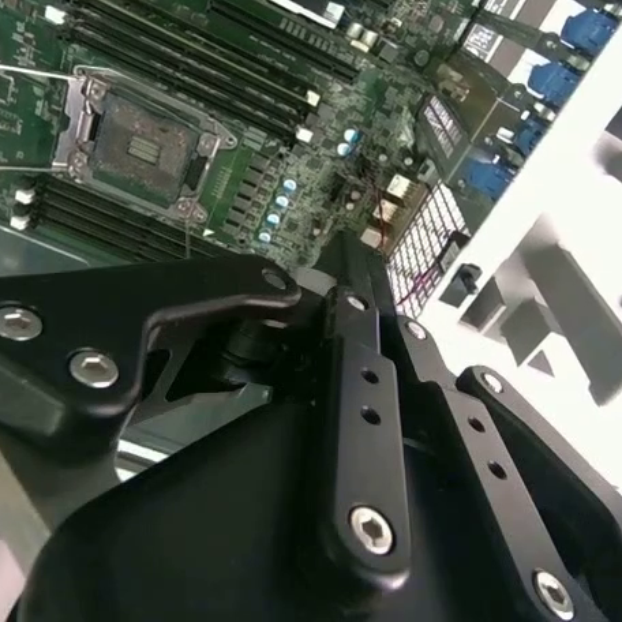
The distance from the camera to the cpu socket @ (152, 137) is 33.5 cm.
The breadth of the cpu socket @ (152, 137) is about 8.9 cm.
